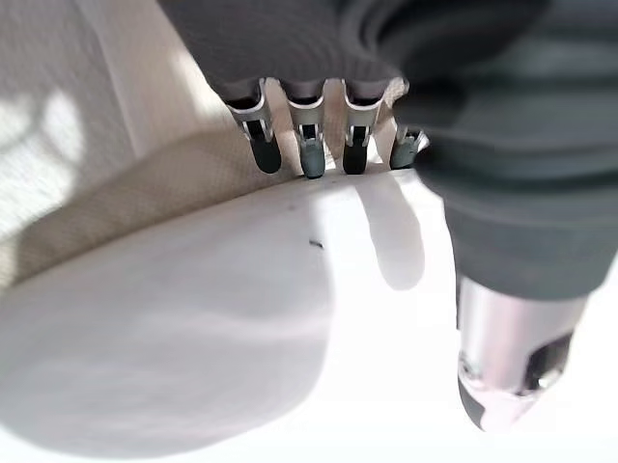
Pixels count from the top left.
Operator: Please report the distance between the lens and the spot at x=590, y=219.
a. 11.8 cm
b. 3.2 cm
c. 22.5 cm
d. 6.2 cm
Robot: d. 6.2 cm
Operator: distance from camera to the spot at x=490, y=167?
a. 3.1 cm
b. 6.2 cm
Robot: b. 6.2 cm
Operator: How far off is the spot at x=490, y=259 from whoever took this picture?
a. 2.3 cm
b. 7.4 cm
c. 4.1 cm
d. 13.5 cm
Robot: b. 7.4 cm
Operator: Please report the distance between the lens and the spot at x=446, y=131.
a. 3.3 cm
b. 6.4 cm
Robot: b. 6.4 cm
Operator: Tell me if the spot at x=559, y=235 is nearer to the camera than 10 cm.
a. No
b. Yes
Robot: b. Yes
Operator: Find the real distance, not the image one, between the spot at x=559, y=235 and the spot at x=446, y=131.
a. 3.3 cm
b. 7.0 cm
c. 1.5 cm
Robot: a. 3.3 cm
